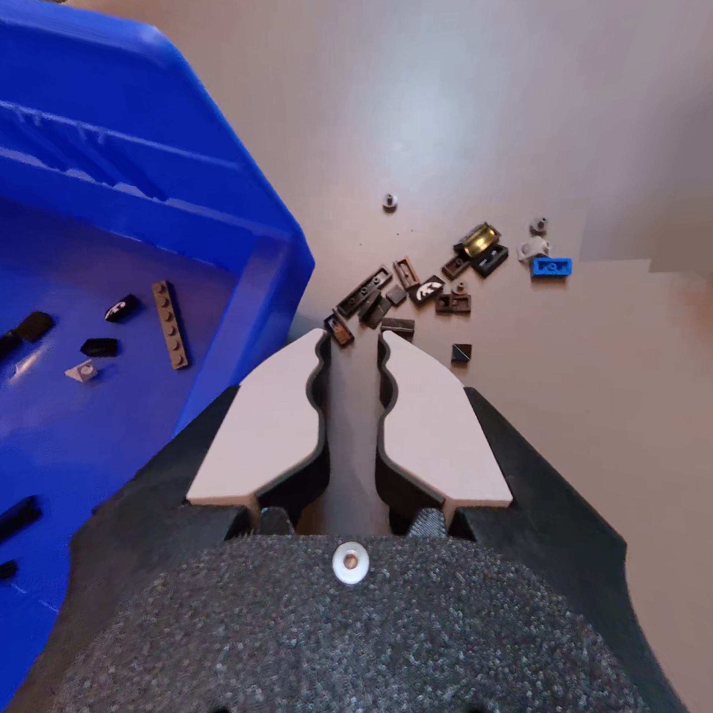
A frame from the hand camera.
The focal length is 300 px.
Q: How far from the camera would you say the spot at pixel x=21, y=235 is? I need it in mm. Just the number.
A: 176
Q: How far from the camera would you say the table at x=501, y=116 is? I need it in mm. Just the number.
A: 157
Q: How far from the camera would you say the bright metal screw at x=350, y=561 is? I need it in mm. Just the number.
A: 52
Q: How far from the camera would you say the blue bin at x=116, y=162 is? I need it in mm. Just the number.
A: 100
